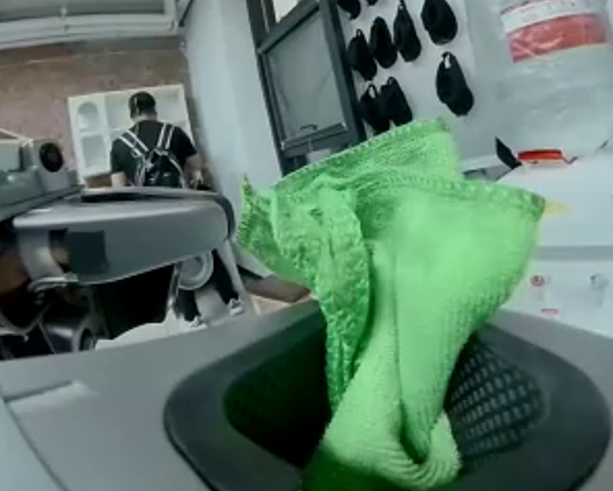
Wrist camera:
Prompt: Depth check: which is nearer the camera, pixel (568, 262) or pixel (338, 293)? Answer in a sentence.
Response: Of pixel (568, 262) and pixel (338, 293), nearest the camera position is pixel (338, 293).

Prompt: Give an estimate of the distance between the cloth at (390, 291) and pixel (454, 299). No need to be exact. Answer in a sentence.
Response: The distance separating the cloth at (390, 291) and pixel (454, 299) is roughly 18 mm.

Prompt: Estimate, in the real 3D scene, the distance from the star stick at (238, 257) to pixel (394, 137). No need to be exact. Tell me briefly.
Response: I can't see the star stick here.

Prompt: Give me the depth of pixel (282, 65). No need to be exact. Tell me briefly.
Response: The scene depth at pixel (282, 65) is 1985 mm.

